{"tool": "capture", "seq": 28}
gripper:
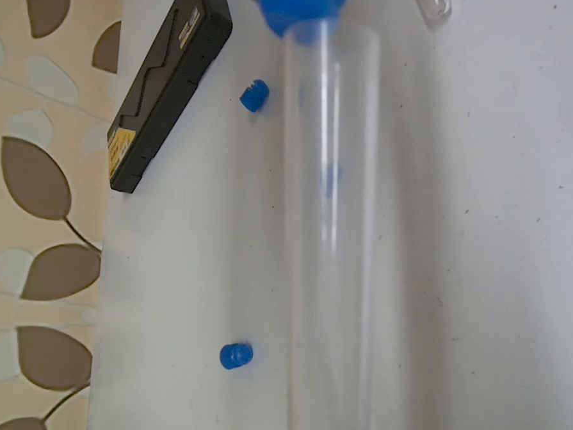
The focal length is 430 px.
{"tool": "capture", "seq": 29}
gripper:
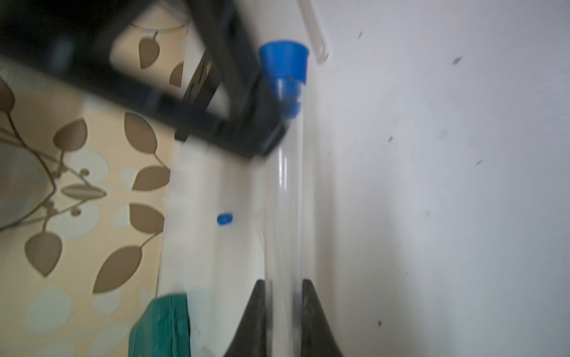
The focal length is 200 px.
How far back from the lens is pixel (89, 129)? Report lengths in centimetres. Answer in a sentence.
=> The camera is 49.4 centimeters from pixel (89, 129).
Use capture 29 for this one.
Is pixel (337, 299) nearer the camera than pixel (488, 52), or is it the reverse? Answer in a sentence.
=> That's pixel (488, 52).
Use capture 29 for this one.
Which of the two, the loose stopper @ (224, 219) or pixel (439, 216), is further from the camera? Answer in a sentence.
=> That's the loose stopper @ (224, 219).
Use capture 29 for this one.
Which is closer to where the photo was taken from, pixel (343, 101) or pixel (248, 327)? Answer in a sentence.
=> It looks like pixel (248, 327) is nearer.
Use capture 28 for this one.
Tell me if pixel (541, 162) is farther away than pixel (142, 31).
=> Nope.
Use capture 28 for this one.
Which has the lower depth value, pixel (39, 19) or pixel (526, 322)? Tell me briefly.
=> Pixel (526, 322).
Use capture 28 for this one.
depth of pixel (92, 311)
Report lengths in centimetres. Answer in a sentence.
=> The camera is 61.0 centimeters from pixel (92, 311).
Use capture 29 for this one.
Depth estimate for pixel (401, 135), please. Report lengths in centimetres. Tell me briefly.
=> Roughly 14.5 centimeters from the viewpoint.
